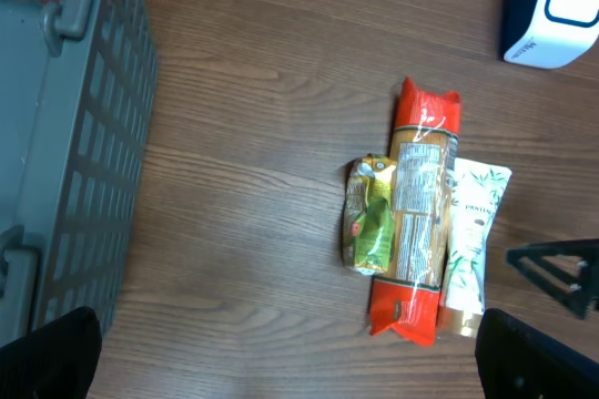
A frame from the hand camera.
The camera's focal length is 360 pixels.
### For a straight-on approach to the grey plastic basket located at (x=41, y=104), what lateral and vertical repositioning does the gripper need first? (Unit: millimeters)
Left: 122 millimetres, up: 36 millimetres.

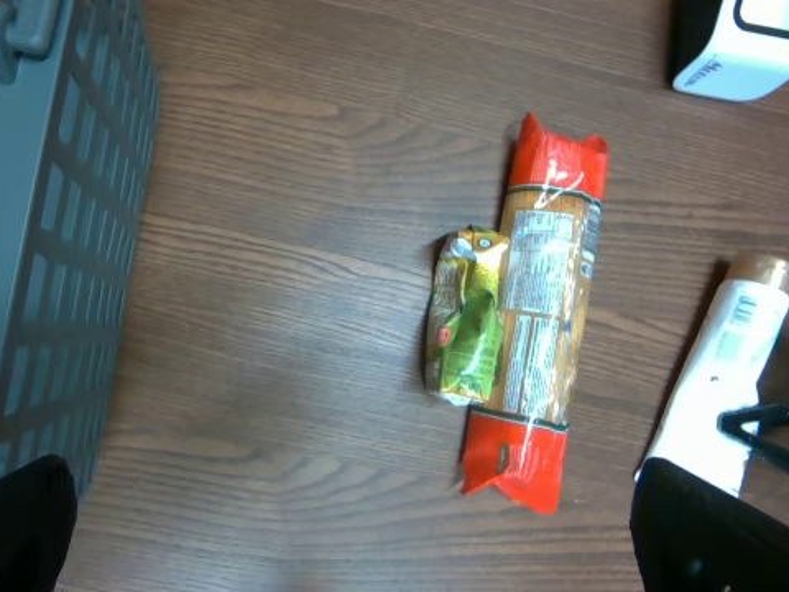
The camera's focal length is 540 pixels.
### For a straight-on approach to the grey plastic basket located at (x=23, y=64), what lateral and vertical repositioning does the gripper need first? (Unit: millimeters)
Left: 113 millimetres, up: 64 millimetres.

